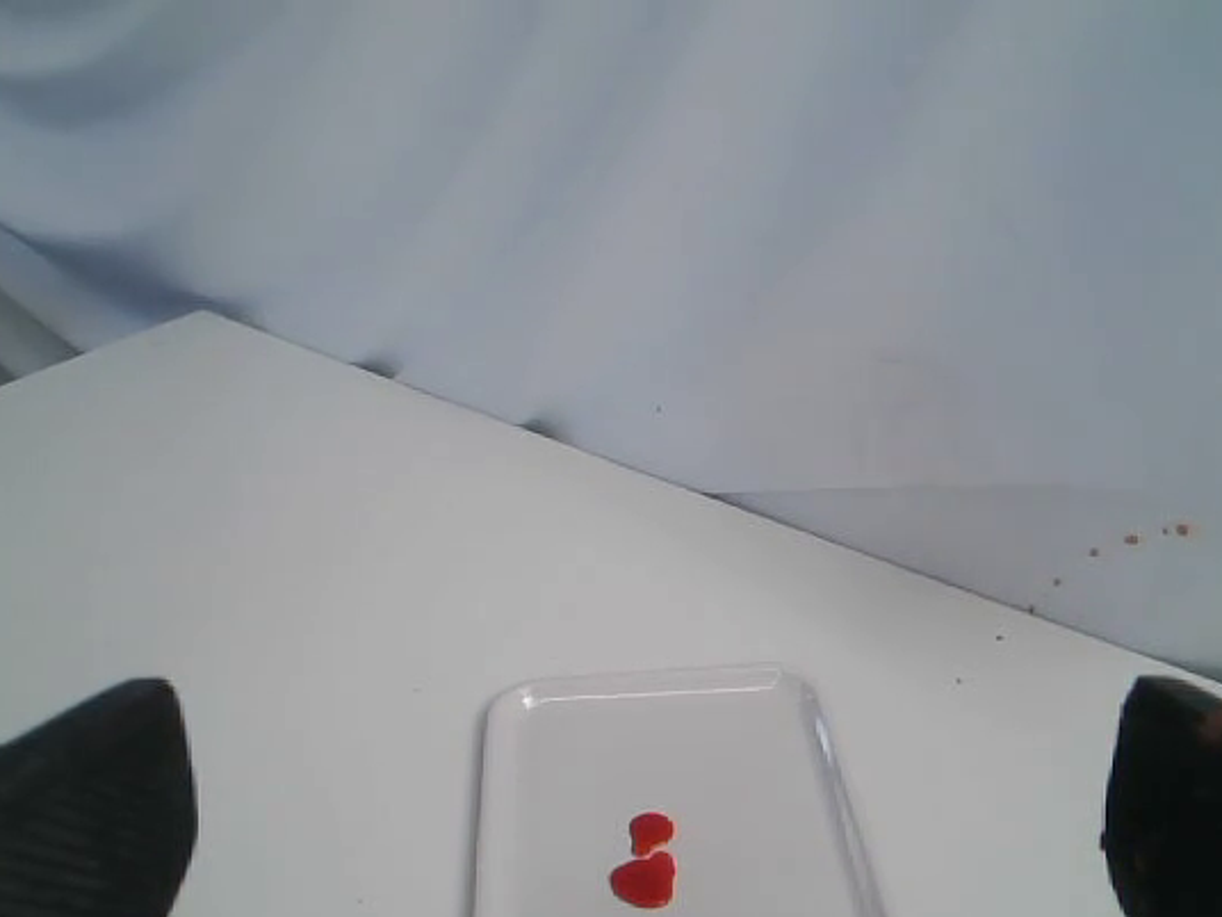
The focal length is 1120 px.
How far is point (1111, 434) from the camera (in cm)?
62.9
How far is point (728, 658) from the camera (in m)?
0.697
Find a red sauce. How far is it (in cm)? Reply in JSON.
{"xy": [644, 879], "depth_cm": 55.6}
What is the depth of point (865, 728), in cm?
64.6
